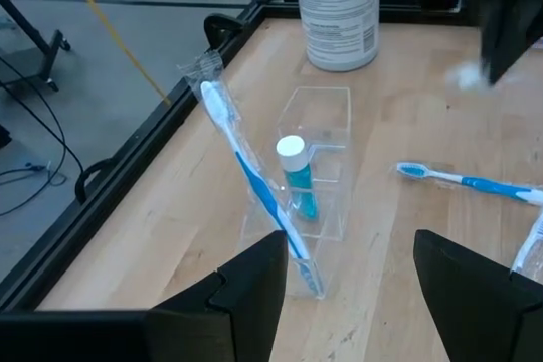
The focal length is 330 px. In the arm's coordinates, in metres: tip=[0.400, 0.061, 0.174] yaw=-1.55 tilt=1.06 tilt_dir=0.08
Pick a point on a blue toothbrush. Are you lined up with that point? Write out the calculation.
Blue toothbrush: at (246, 172)
Spot straight below the gripper: (358, 360)
Error right in the picture: about -0.072 m
Error up in the picture: about 0.106 m
Picture right, in the arm's axes = (cos(yaw), sin(yaw)) = (cos(-1.55), sin(-1.55)) = (0.021, -1.000)
Picture up, in the arm's axes = (-sin(yaw), cos(yaw)) = (1.000, 0.021)
Move = error right * picture right + error up * picture up = -0.072 * (0.021, -1.000) + 0.106 * (1.000, 0.021) = (0.104, 0.074) m
Goal = tip + move = (0.400, 0.061) + (0.104, 0.074) = (0.504, 0.135) m
Length of the move = sqrt(0.104^2 + 0.074^2) = 0.128 m
Lined up (within 0.02 m)? 0.128 >= 0.02, so no
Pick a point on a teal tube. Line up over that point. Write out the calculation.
Teal tube: at (296, 176)
Spot straight below the gripper: (358, 360)
Error right in the picture: about -0.040 m
Error up in the picture: about 0.122 m
Picture right, in the arm's axes = (cos(yaw), sin(yaw)) = (cos(-1.55), sin(-1.55)) = (0.021, -1.000)
Picture up, in the arm's axes = (-sin(yaw), cos(yaw)) = (1.000, 0.021)
Move = error right * picture right + error up * picture up = -0.040 * (0.021, -1.000) + 0.122 * (1.000, 0.021) = (0.121, 0.043) m
Goal = tip + move = (0.400, 0.061) + (0.121, 0.043) = (0.521, 0.104) m
Length of the move = sqrt(0.121^2 + 0.043^2) = 0.128 m
Lined up to begin with (within 0.02 m)? 0.128 >= 0.02, so no
